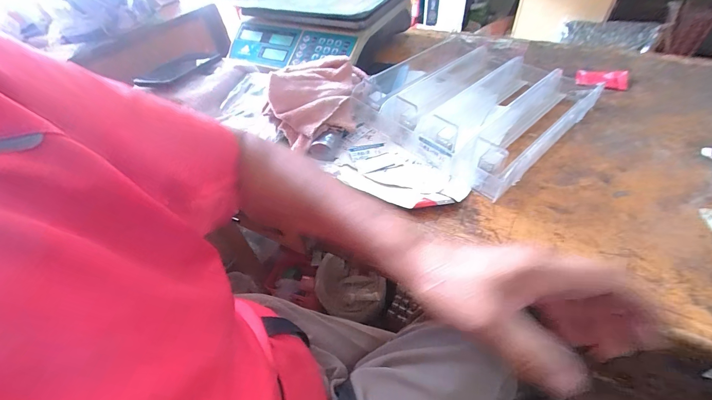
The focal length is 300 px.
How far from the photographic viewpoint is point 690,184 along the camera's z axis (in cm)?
37.2

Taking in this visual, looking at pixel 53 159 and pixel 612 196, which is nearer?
pixel 53 159

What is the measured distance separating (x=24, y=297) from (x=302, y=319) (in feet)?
1.174

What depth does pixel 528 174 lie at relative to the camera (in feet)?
1.334

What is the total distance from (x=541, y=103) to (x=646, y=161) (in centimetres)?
16.9

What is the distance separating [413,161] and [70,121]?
354 millimetres

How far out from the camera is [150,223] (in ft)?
0.591

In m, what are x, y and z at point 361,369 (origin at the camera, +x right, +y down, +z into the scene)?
(0.008, 0.228, 0.405)

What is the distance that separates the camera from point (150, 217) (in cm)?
18.0

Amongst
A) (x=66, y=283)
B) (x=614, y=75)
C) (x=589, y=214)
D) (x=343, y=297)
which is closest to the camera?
(x=66, y=283)

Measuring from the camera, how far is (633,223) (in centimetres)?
33.7

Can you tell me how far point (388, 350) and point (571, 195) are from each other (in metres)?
0.314

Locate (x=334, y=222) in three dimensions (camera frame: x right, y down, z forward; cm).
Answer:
(-1.9, 1.9, 26.0)

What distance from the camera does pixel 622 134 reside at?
451 millimetres

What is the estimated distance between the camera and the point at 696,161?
400mm

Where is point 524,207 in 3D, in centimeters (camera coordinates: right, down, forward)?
(20.6, 1.0, 36.9)

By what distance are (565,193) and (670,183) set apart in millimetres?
132

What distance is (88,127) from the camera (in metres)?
0.168

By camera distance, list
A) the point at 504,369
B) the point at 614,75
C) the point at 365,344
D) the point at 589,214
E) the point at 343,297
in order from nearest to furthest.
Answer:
the point at 589,214 → the point at 504,369 → the point at 365,344 → the point at 614,75 → the point at 343,297

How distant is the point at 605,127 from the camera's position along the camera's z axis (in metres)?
0.460

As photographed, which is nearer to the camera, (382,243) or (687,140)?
(382,243)

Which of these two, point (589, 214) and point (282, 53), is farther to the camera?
point (282, 53)

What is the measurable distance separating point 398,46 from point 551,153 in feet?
1.498
